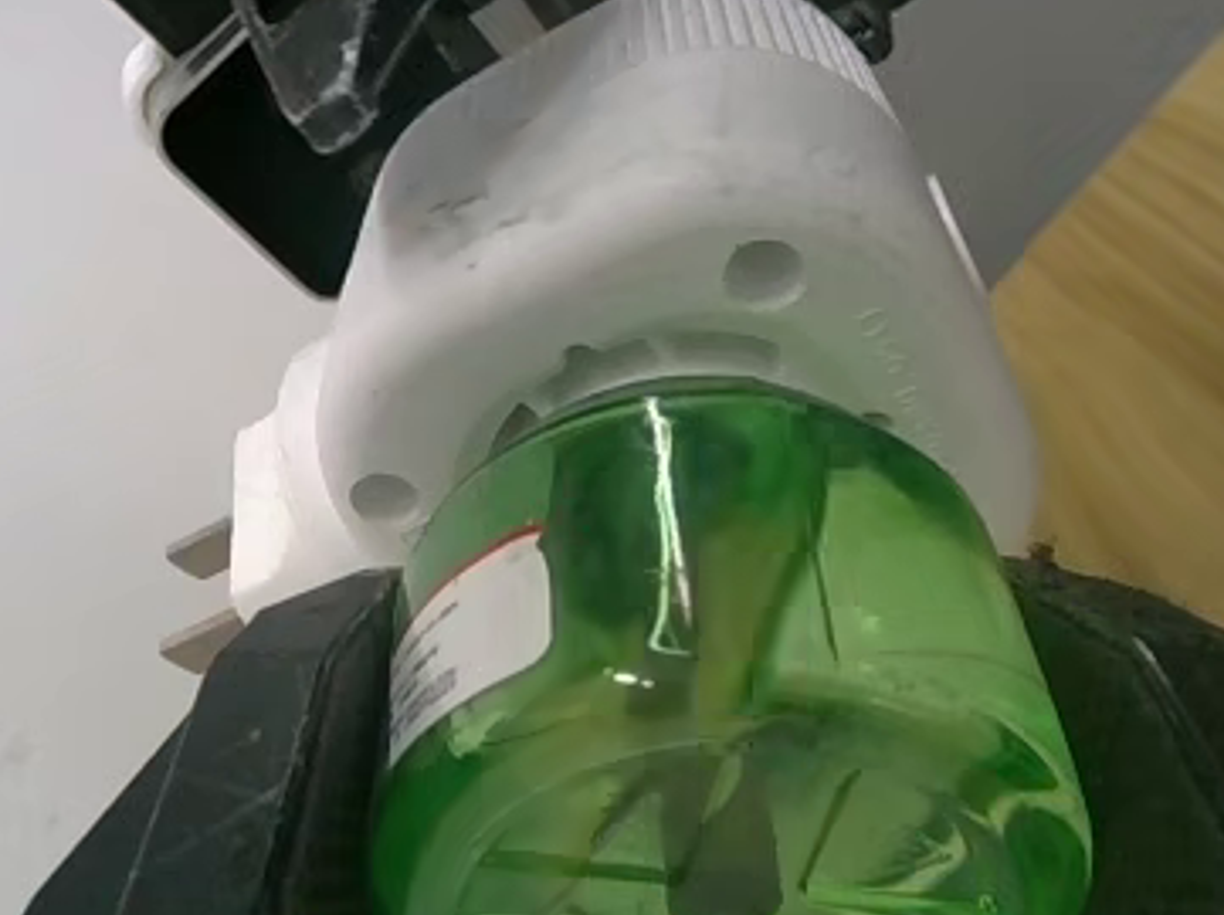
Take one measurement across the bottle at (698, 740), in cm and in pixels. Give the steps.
True size: about 3.7 cm
Edge pixels: (391, 740), (1066, 740)
Size in the image = 1066 - 391 = 675 px
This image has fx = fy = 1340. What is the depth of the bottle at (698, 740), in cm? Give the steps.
Depth = focal length * true size / size in the image = 1340 * 3.7 / 675 = 7.3 cm
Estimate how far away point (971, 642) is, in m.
0.075
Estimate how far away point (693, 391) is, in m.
0.088
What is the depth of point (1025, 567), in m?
0.093
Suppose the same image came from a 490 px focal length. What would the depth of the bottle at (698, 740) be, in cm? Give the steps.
Depth = focal length * true size / size in the image = 490 * 3.7 / 675 = 2.7 cm
